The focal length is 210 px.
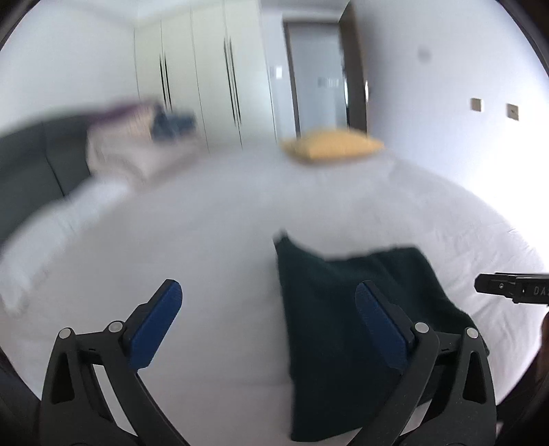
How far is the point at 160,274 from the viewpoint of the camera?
0.520 metres

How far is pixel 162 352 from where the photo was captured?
0.313 m

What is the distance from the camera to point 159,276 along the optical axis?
0.512 meters
